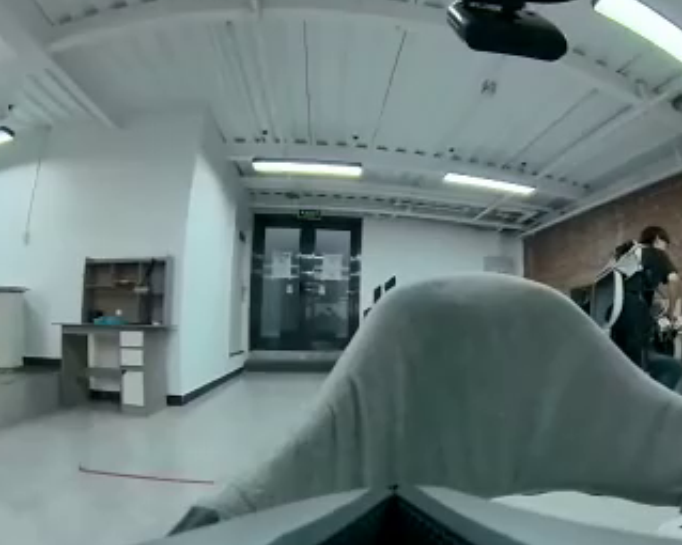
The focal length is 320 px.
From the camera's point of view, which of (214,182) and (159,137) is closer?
(159,137)

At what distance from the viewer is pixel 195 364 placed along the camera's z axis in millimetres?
3043

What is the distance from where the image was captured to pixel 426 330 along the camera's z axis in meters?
0.336

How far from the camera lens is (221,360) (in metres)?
3.813

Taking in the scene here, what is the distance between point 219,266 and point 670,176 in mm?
5348

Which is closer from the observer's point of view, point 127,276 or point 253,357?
point 127,276

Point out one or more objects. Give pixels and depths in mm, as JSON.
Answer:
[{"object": "backrest", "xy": [490, 400], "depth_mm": 309}]

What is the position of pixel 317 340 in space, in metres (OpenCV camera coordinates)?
(-0.354, 0.988, 4.617)

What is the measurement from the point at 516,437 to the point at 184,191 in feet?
10.864

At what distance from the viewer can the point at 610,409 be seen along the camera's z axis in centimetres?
26.2

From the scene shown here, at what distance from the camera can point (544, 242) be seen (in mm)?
4867

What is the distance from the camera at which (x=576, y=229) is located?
162.19 inches

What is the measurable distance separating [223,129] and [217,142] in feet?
0.531

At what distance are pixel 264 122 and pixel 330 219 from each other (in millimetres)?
1814

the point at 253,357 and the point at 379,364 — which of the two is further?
the point at 253,357

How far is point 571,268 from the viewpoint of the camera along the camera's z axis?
413.4 cm

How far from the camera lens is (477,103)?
284.9 cm

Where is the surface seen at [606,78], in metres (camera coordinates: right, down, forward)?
(2.010, -1.652, 1.911)
